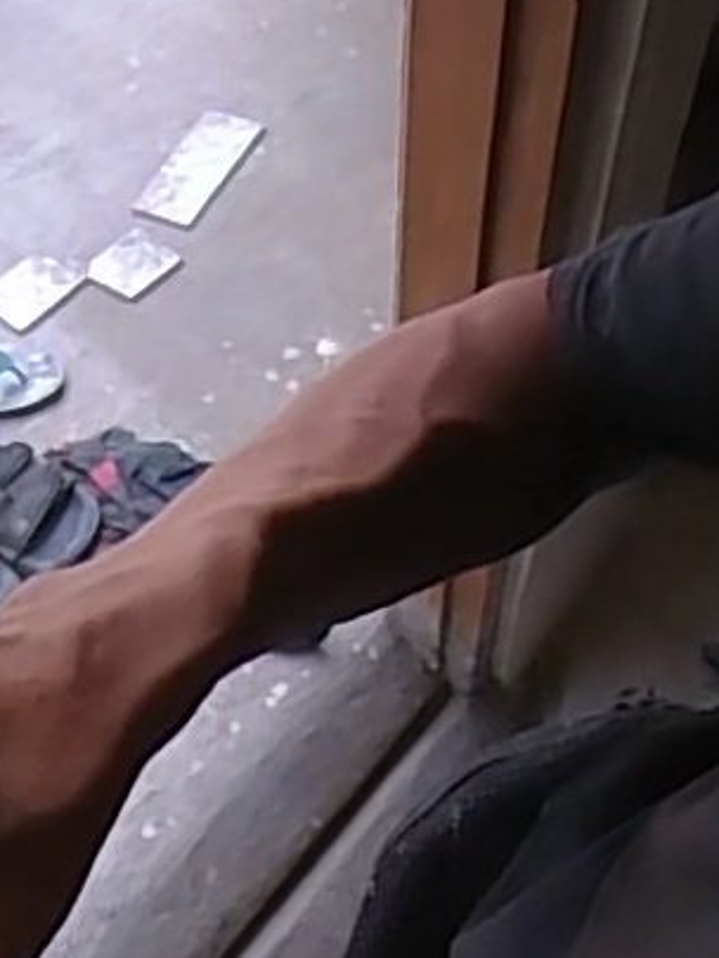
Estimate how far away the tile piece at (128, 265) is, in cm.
175.1
